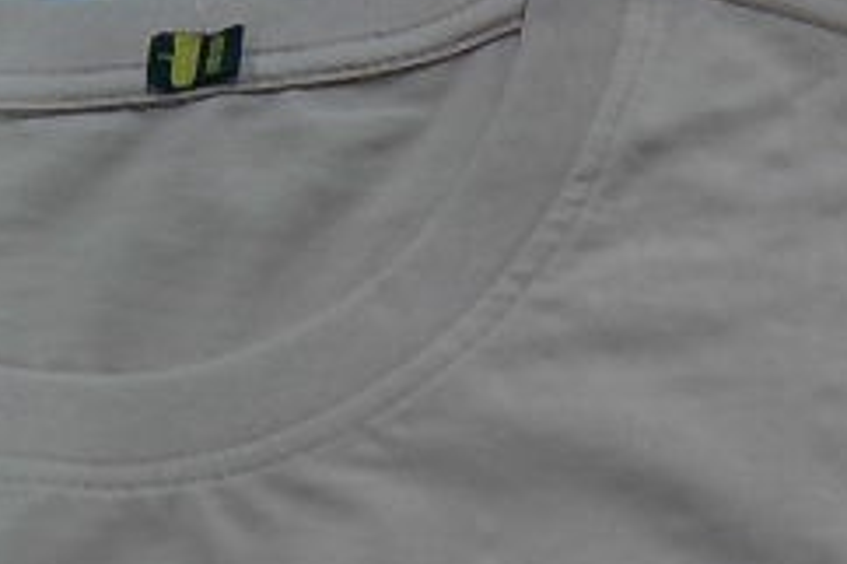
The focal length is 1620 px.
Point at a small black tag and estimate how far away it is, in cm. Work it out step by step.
Position in the image: (190, 57)
Edges: (150, 63), (240, 55)
Span in the image = √((240 - 150)² + (63 - 55)²) = 90 px
Physical span ≈ 1.6 cm
Depth = focal length × physical span / span in the image = 1620 × 1.6 / 90 = 28.8 cm
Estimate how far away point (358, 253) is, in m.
0.267
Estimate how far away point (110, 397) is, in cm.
26.8
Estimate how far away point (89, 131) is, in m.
0.286
